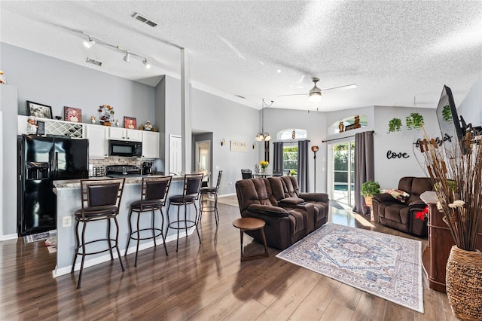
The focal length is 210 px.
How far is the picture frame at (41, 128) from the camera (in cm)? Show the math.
Opposite edges: (41, 120), (40, 135)
Actual size ≈ 29.1 cm
Apparent size = √((41 − 40)² + (135 − 120)²) = 15 px
Distance from the camera = focal length × actual size ÷ apparent size = 210 × 29.1 ÷ 15 = 407.4 cm
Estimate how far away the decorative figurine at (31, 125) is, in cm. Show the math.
Opposite edges: (32, 116), (31, 134)
Actual size ≈ 33.0 cm
Apparent size = √((32 − 31)² + (134 − 116)²) = 18 px
Distance from the camera = focal length × actual size ÷ apparent size = 210 × 33.0 ÷ 18 = 385.0 cm
